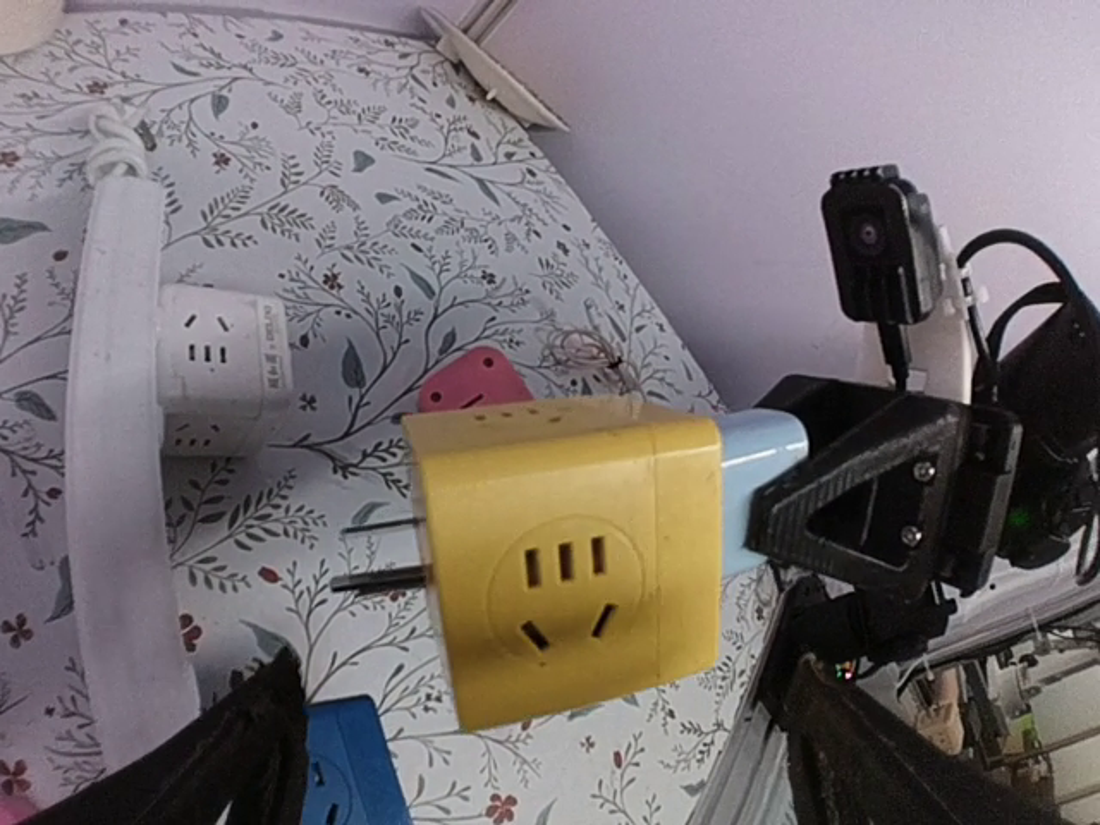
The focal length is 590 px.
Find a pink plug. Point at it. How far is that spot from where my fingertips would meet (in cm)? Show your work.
Where the fingertips would meet: pixel (547, 701), depth ≈ 9.4 cm
Pink plug: pixel (483, 378), depth ≈ 32.8 cm
Ahead = object depth − fingertip depth = 32.8 − 9.4 = 23.4 cm
Right of the fingertips ≈ -3.5 cm
Down from the fingertips ≈ -6.7 cm
Straight-line distance = √(ahead² + right² + down²) = √(23.4² + (-3.5)² + (-6.7)²) = 24.6 cm
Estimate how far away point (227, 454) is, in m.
0.234
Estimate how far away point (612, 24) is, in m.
0.587
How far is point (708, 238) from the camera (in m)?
0.623
